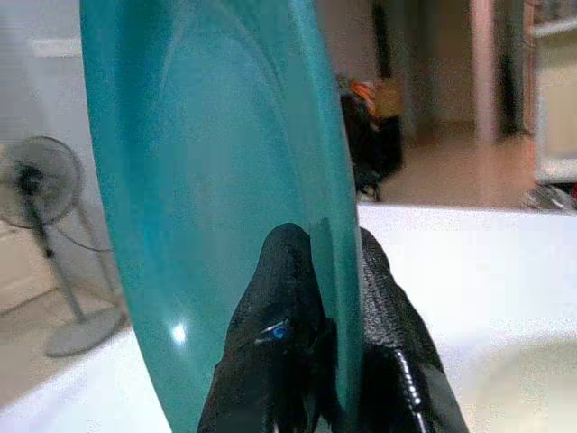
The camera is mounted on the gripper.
the point at column 191, row 116 distance to camera (cm)	14.9
more remote of the point at column 161, row 119 and the point at column 353, row 419	point at column 161, row 119
the point at column 129, row 302 distance from viewpoint (cm)	20.3
